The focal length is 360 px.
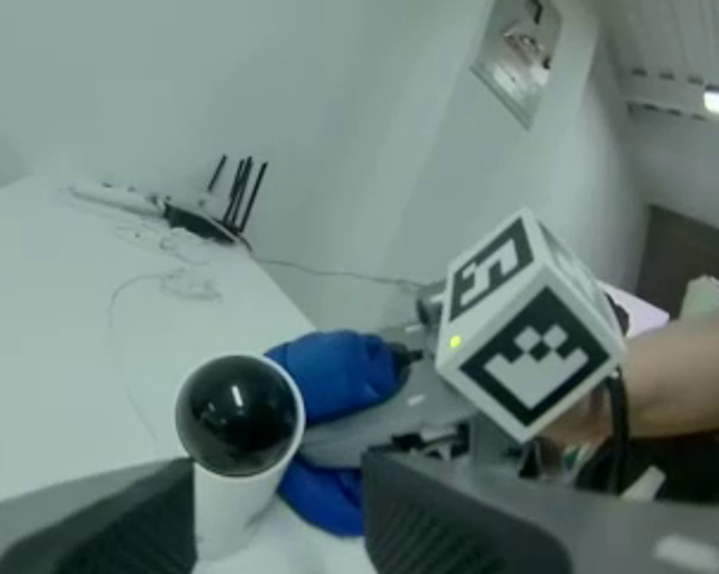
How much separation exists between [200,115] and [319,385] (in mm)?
937

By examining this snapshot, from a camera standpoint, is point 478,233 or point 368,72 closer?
point 368,72

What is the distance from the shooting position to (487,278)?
0.171 metres

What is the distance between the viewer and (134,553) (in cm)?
5.3

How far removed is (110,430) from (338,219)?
3.661ft

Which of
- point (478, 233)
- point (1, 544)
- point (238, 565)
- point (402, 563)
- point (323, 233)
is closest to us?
point (1, 544)

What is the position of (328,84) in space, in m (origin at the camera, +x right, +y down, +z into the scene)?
(-0.072, -0.634, 1.034)

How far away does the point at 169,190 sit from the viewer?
894mm

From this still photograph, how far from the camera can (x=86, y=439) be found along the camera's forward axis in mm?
180

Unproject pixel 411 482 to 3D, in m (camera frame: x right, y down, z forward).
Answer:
(0.015, 0.049, 0.086)

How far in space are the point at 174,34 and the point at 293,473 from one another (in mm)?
1031

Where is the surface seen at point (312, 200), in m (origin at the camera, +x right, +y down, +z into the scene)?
(-0.151, -0.291, 1.170)

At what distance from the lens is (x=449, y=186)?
4.038 ft

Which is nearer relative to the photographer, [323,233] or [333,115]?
[333,115]

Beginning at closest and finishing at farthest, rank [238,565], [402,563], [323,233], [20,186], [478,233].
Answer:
[402,563] < [238,565] < [20,186] < [323,233] < [478,233]

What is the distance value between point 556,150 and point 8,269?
6.337 feet

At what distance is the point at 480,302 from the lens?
16.1cm

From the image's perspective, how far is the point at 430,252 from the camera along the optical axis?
4.288 ft

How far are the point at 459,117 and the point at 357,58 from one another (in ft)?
1.245

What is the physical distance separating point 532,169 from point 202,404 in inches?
65.78

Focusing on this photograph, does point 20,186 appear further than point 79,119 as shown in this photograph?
No

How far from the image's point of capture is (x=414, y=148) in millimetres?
1152

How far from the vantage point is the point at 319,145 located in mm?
1103
